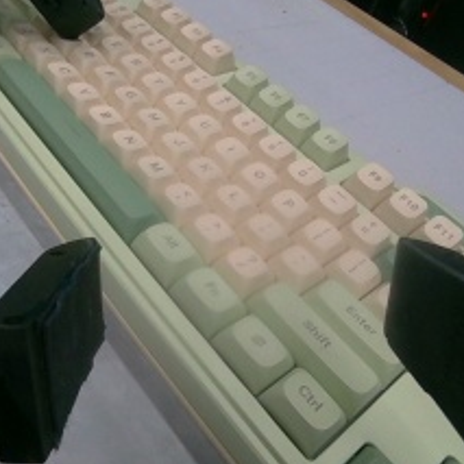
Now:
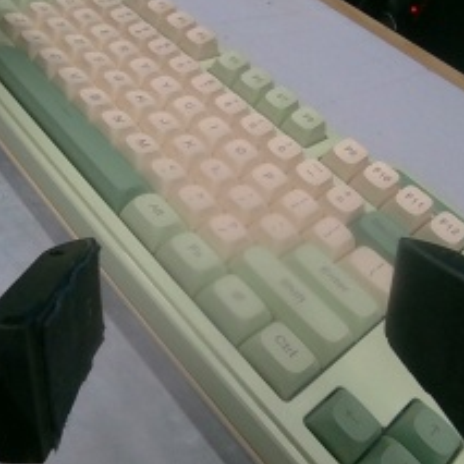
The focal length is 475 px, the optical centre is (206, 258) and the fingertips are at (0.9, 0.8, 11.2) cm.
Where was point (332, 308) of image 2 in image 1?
[358, 353]
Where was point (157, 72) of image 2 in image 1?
[171, 89]
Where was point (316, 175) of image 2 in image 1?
[340, 203]
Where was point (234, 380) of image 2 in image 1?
[253, 434]
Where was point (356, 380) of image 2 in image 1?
[384, 434]
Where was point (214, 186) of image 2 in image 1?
[232, 215]
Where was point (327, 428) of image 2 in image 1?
out of view
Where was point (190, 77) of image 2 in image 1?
[206, 94]
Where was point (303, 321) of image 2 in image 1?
[329, 369]
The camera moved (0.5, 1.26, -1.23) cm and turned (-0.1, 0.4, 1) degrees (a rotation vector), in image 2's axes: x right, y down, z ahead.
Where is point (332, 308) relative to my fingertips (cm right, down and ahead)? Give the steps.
In image 1: (358, 353)
Lens distortion: small
Corrected for the turn = (358, 353) rotated by (0.1, -0.4, -1) degrees = (356, 349)
Disparity in y = 349 − 308 = 41 px
Pixels from centre = 349 − 258 = 91 px
Depth = (focal length × move down − pixels from centre × move ahead) / disparity = (475 × 1.26 − 91 × (-1.23)) / 41 = (598.5 − (-111.93)) / 41 = 710.43 / 41 = 17.3 cm
Right of the camera = (x − centre x) × depth / focal length = (332 − 206) × 17.3 / 475 = 4.6 cm
Down from the camera = (y − centre y) × depth / focal length = (308 − 258) × 17.3 / 475 = 1.8 cm
From the fingertips = (right, down, depth) − fingertips = (4.6, 1.8, 17.3) − (0.9, 0.8, 11.2) = (3.7, 1.0, 6.1) cm
Is that point where the fingertips would close? no
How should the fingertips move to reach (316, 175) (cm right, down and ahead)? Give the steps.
In image 1: (340, 203)
Lens distortion: small
Corrected for the turn = (340, 203) rotated by (0.1, -0.4, -1) degrees = (335, 200)
Disparity in y = 200 − 175 = 25 px
Pixels from centre = 200 − 258 = -58 px
Depth = (focal length × move down − pixels from centre × move ahead) / disparity = (475 × 1.26 − (-58) × (-1.23)) / 25 = (598.5 − 71.34) / 25 = 527.16 / 25 = 21.1 cm
Right of the camera = (x − centre x) × depth / focal length = (316 − 206) × 21.1 / 475 = 4.9 cm
Down from the camera = (y − centre y) × depth / focal length = (175 − 258) × 21.1 / 475 = -3.7 cm
From the fingertips = (right, down, depth) − fingertips = (4.9, -3.7, 21.1) − (0.9, 0.8, 11.2) = (4.0, -4.5, 9.9) cm
Is that point where the fingertips would close? no
